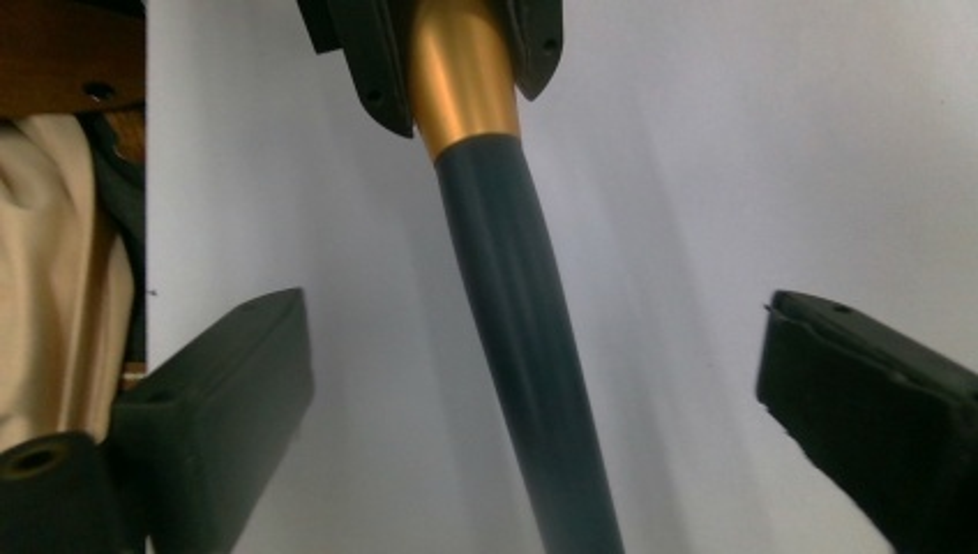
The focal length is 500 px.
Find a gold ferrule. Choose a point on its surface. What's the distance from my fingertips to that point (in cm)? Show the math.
Where the fingertips would meet: at (527, 314), depth ≈ 11.2 cm
Gold ferrule: at (460, 70), depth ≈ 8.5 cm
Forward = object depth − fingertip depth = 8.5 − 11.2 = -2.7 cm
Right of the fingertips ≈ -1.4 cm
Down from the fingertips ≈ -4.4 cm
Total distance = √(forward² + right² + down²) = √((-2.7)² + (-1.4)² + (-4.4)²) = 5.3 cm
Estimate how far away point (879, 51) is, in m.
0.164
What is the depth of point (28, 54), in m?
0.258
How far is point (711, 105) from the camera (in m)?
0.166
